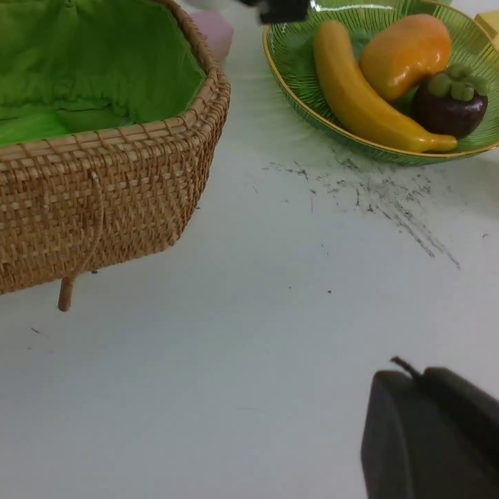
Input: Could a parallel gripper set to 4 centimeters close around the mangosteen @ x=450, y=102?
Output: Nope
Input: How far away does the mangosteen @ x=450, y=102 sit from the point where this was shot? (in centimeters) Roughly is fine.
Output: Approximately 52 centimeters
